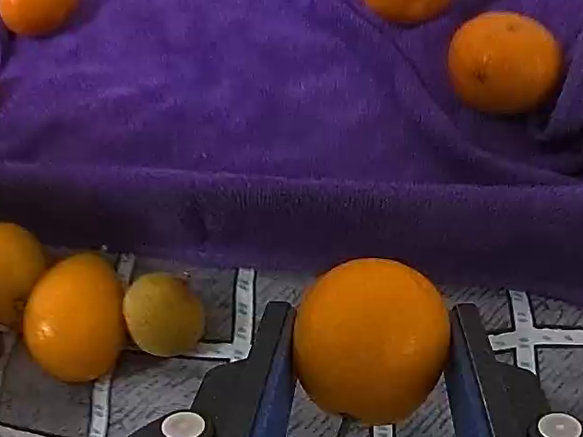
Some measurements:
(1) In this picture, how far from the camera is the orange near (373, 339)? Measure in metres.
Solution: 0.10
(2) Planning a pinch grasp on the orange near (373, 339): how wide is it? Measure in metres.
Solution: 0.03
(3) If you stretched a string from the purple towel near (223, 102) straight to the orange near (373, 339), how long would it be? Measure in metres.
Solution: 0.14
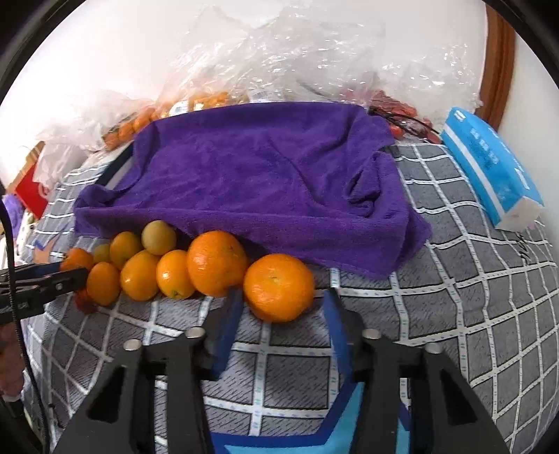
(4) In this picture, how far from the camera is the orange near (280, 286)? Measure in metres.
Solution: 0.11
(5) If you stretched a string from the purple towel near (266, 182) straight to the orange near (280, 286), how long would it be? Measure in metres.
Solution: 0.12
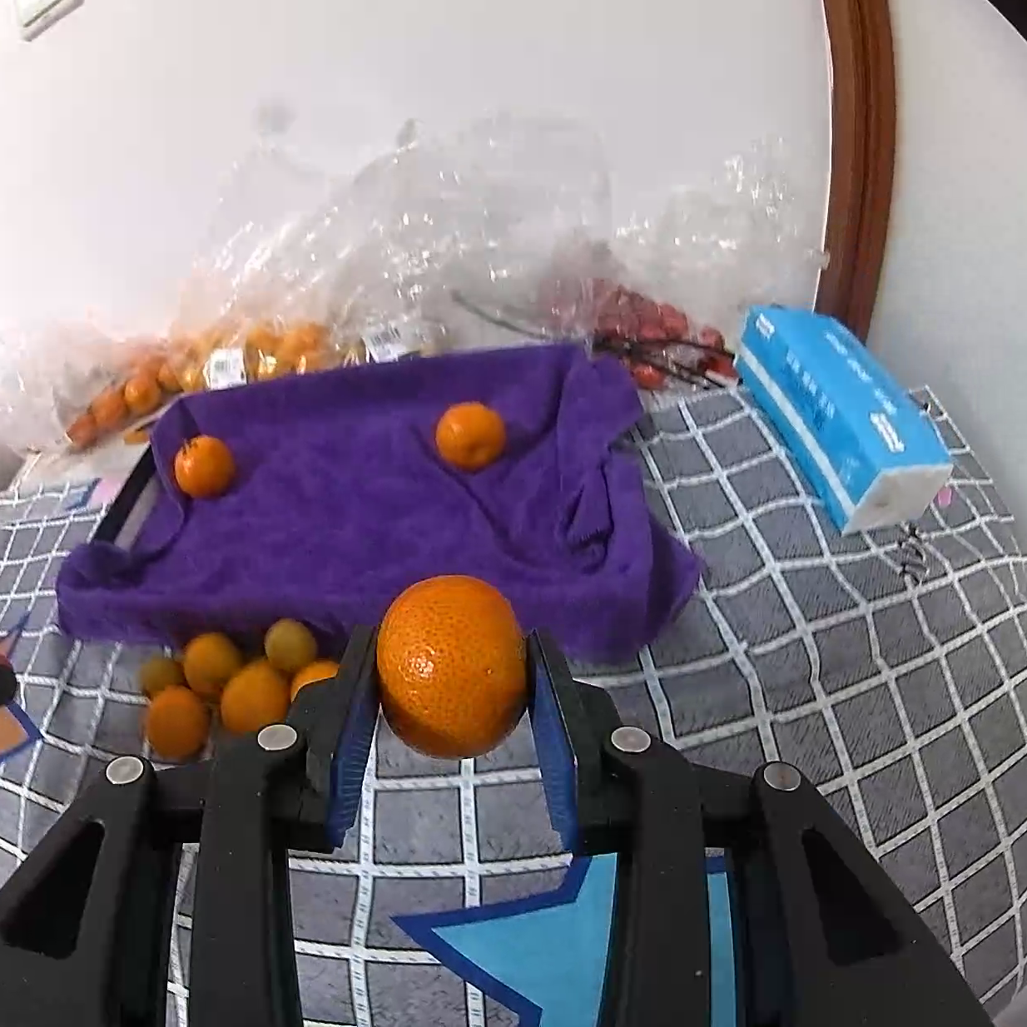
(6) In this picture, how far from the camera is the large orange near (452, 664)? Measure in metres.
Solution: 0.10
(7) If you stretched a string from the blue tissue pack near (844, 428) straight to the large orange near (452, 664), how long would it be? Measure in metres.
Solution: 0.25
